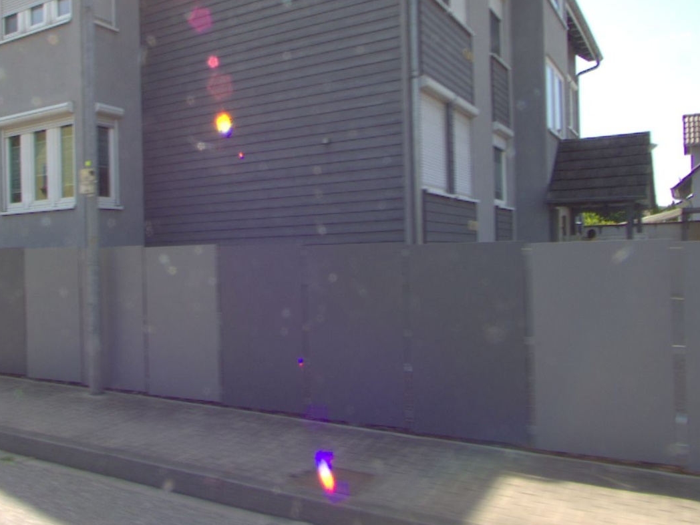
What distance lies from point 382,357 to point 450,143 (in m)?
5.29

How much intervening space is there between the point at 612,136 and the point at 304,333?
35.6ft

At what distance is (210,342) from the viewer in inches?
235

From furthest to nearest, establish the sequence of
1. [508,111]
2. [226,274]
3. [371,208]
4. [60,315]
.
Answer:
[508,111] > [371,208] > [60,315] > [226,274]

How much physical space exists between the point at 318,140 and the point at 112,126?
3302 mm

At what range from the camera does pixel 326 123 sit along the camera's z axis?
871cm

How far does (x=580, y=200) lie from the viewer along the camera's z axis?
12.9m

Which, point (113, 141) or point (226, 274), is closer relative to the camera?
point (226, 274)

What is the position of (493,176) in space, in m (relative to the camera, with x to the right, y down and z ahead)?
(2.53, -1.48, 12.14)

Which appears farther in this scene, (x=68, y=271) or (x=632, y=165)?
(x=632, y=165)

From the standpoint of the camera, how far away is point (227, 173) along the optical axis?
370 inches

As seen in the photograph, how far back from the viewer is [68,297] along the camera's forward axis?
6.74 meters

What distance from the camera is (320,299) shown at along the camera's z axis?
552 cm

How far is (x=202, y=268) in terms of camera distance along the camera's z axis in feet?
19.8

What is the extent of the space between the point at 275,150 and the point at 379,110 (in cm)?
161

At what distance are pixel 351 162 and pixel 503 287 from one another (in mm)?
4059

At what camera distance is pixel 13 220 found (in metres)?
9.82

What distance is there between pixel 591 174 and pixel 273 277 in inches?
377

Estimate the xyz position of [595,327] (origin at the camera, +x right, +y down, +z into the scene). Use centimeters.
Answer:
(163, 42, 467)

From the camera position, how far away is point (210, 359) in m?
5.97

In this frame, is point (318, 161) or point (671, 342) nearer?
point (671, 342)

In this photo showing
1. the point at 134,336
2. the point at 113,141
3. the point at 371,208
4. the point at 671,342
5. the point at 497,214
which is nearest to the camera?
the point at 671,342

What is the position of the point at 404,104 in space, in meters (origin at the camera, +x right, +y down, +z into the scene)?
(0.65, -1.88, 8.25)
